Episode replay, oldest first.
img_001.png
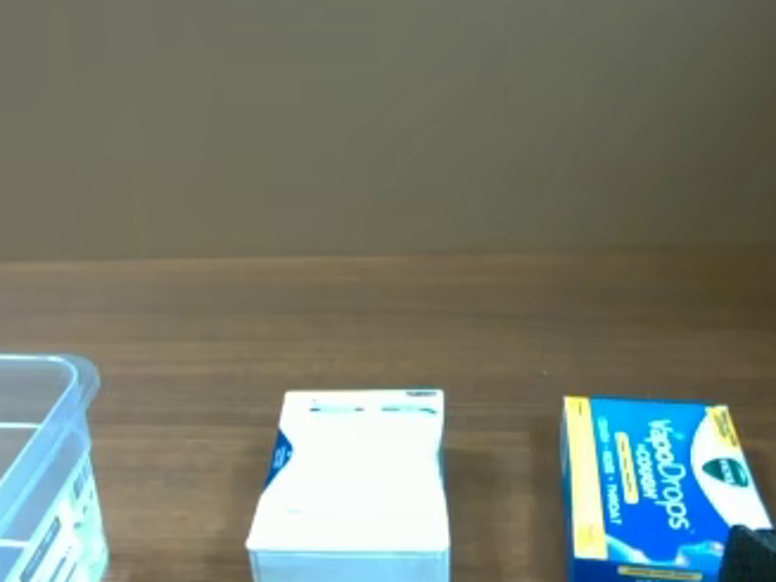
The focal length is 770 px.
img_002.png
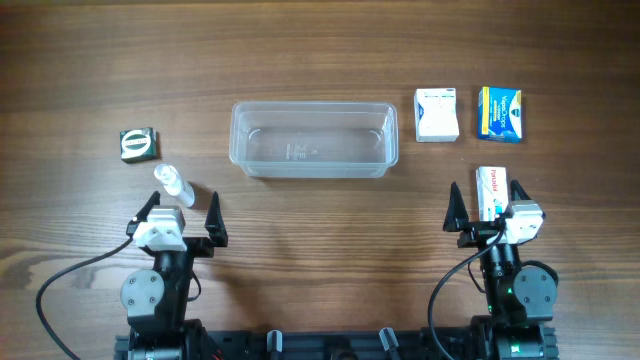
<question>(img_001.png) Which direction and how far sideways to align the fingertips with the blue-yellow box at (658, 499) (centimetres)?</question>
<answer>12.1cm to the right.</answer>
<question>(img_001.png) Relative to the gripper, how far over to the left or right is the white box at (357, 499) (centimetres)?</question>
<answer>0.7cm to the left.</answer>
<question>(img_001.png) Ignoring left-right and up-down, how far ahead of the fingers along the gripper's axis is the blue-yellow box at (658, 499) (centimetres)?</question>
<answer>About 18.6cm.</answer>
